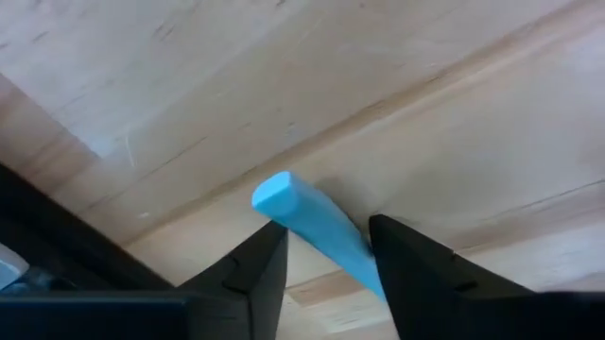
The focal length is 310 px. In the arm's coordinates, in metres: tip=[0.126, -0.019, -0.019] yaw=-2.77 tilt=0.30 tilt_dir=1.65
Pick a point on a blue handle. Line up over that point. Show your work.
Blue handle: pixel (316, 227)
Where the gripper would land: (333, 226)
Offset right in the picture ≈ -0.006 m
Offset up in the picture ≈ 0.016 m
Picture right, in the arm's axes = (cos(yaw), sin(yaw)) = (cos(-2.77), sin(-2.77)) = (-0.932, -0.363)
Picture up, in the arm's axes = (-sin(yaw), cos(yaw)) = (0.363, -0.932)
Move = offset right × picture right + offset up × picture up = -0.006 × (-0.932, -0.363) + 0.016 × (0.363, -0.932) = (0.011, -0.013) m
Target = tip + move = (0.126, -0.019) + (0.011, -0.013) = (0.137, -0.032) m
Length of the move = √(0.011² + (-0.013)²) = 0.017 m
Lined up before the move (within 0.02 m)? 0.017 < 0.02, so yes
